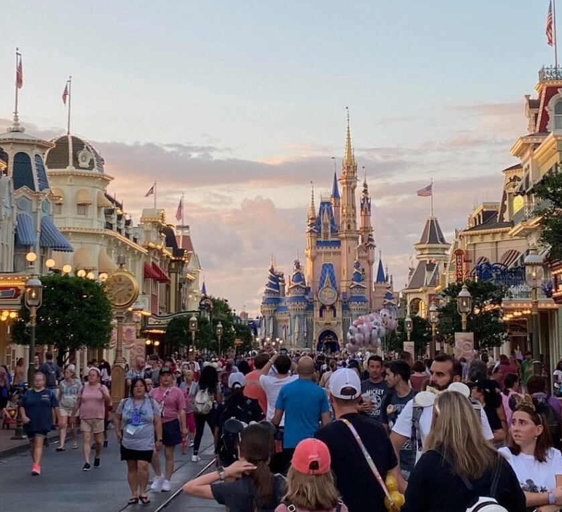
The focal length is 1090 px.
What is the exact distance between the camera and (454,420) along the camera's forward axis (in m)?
5.36

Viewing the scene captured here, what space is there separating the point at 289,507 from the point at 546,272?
44462 millimetres

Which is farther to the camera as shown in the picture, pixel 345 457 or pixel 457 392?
pixel 345 457

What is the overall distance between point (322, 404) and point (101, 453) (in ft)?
39.6

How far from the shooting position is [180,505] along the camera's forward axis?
13.9 metres

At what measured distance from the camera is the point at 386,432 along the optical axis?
6.97 m

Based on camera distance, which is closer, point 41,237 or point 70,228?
point 41,237

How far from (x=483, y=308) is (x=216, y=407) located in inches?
1273

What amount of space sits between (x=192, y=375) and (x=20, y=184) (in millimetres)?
27898

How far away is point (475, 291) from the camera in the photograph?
48.3 m

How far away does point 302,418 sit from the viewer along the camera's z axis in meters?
9.98

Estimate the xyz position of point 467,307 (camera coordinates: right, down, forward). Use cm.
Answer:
(558, 153, 3259)

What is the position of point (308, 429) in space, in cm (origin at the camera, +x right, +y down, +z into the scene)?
(25, 158, 997)

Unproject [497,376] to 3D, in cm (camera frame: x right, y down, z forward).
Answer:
(311, 173, 1568)

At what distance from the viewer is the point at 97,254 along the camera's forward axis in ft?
202

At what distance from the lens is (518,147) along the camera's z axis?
53.9m

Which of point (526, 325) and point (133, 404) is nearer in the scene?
point (133, 404)

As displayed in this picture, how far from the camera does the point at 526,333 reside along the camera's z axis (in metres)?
54.1

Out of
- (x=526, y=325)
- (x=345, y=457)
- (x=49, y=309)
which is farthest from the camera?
(x=526, y=325)

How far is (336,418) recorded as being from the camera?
7234mm

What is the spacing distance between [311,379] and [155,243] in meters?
68.7

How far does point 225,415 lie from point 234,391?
0.33m

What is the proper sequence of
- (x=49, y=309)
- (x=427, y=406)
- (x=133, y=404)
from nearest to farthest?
(x=427, y=406)
(x=133, y=404)
(x=49, y=309)
